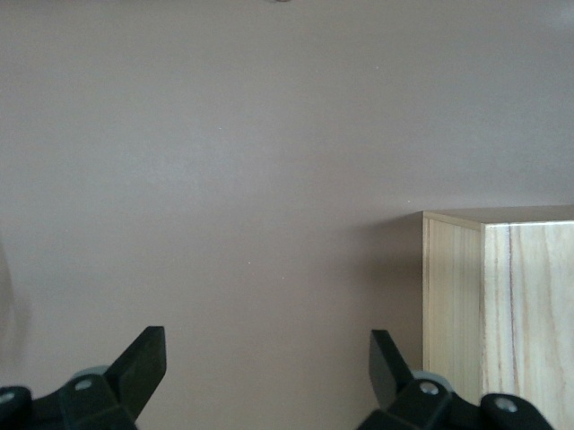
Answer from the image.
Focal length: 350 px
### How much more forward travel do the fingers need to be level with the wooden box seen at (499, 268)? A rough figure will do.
24 cm more.

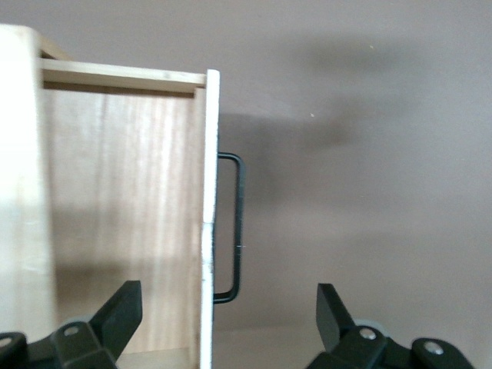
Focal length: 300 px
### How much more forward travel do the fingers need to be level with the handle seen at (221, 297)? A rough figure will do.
19 cm more.

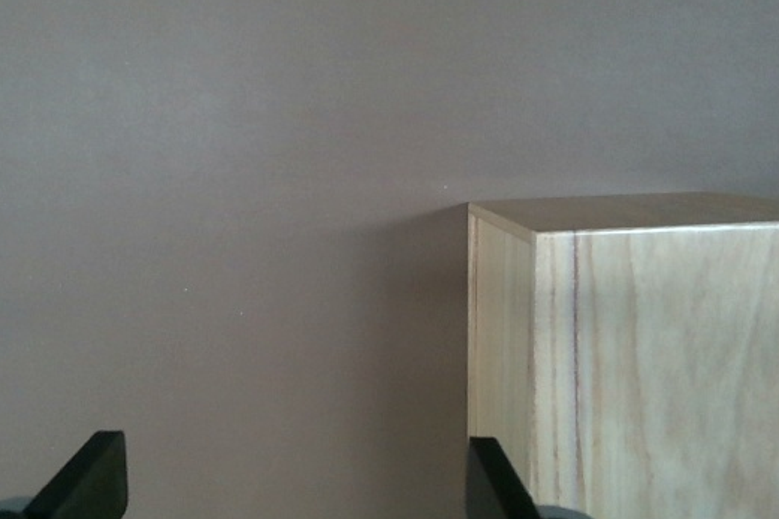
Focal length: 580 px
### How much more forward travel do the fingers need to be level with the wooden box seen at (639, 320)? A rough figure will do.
26 cm more.

